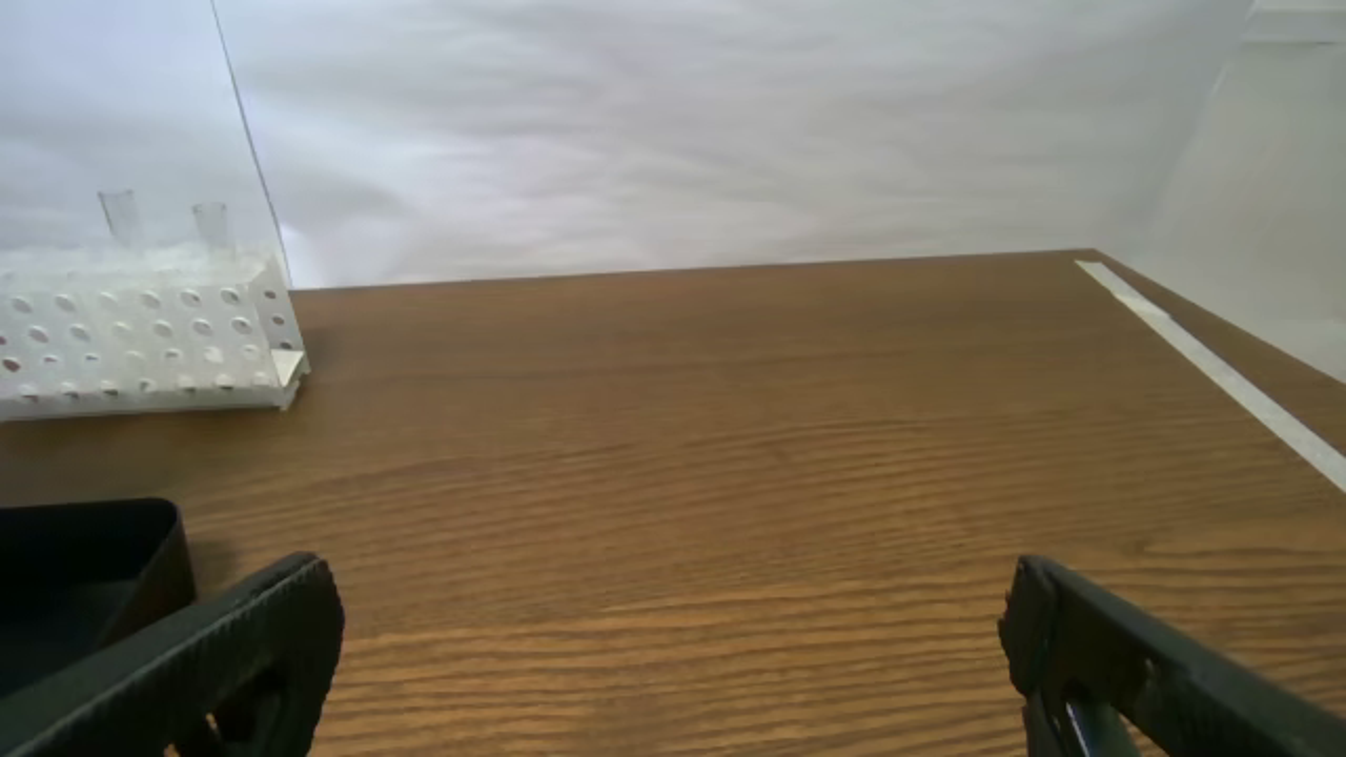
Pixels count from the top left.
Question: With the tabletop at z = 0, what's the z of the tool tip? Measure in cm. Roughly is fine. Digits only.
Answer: 18

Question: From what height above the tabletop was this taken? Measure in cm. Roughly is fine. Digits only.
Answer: 25

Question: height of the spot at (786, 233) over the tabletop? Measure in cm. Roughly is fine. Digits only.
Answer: 3

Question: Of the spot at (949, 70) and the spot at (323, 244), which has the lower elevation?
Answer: spot at (323, 244)

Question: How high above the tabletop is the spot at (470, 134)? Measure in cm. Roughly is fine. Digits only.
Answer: 13

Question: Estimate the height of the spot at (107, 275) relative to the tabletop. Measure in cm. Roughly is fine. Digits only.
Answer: 9

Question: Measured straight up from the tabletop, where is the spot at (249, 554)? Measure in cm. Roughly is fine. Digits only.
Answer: 0

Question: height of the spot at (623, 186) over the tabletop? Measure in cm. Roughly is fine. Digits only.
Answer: 8

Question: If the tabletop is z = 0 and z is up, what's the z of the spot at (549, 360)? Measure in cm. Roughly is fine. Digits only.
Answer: 0

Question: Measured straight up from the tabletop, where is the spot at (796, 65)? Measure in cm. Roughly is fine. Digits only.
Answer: 18

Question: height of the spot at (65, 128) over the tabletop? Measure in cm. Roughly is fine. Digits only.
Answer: 14

